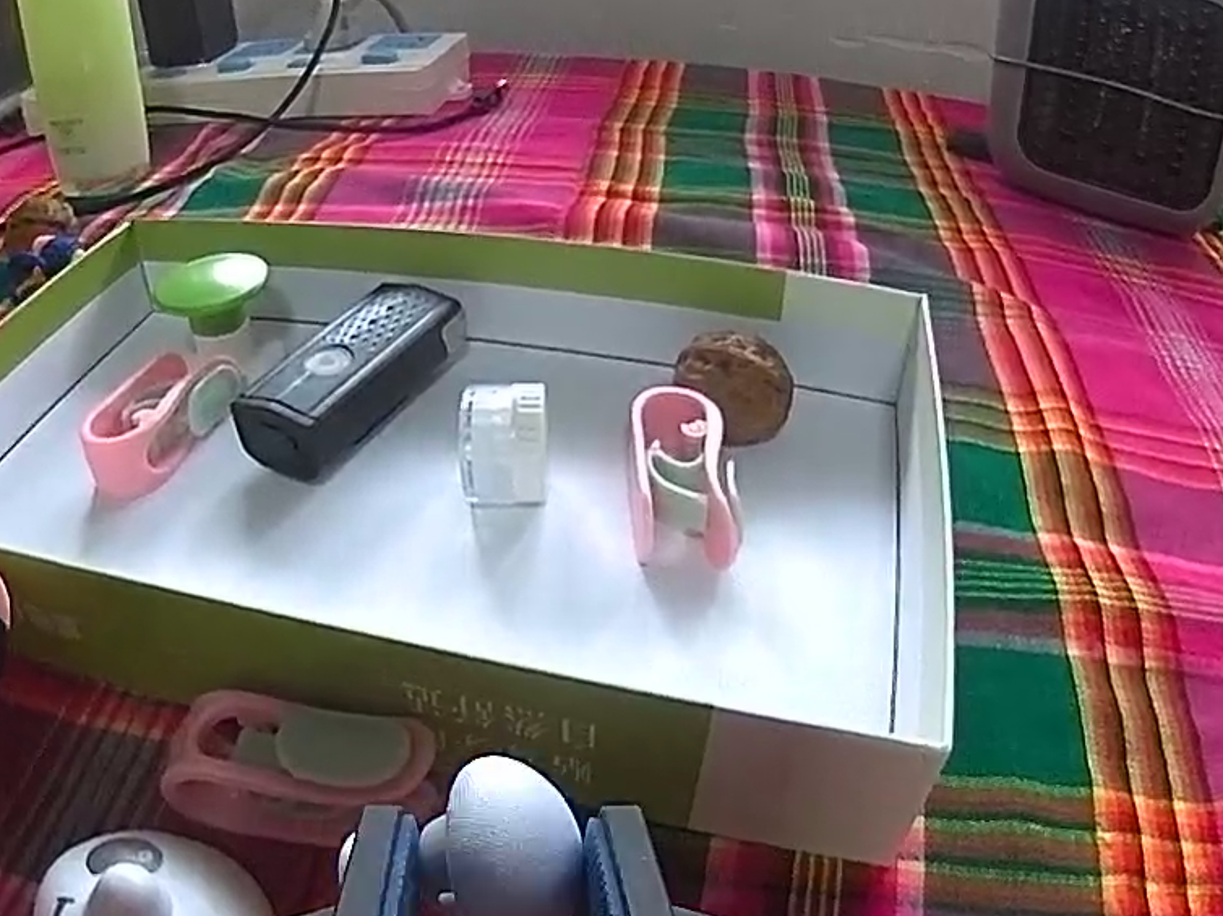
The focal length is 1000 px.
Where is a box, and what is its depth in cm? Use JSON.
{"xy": [789, 733], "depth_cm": 14.4}
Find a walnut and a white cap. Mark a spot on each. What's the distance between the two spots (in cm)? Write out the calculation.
Walnut: at (735, 375), depth: about 23.3 cm
White cap: at (500, 419), depth: about 21.7 cm
Offset in the image plane: about 5.9 cm
Depth offset = 23.3 - 21.7 = 1.6 cm
Straight-line distance = sqrt(offset in the image plane^2 + depth offset^2) = sqrt(5.9^2 + 1.6^2) = 6.1 cm
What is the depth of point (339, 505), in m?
0.239
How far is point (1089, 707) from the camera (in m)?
0.183
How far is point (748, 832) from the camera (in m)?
0.165
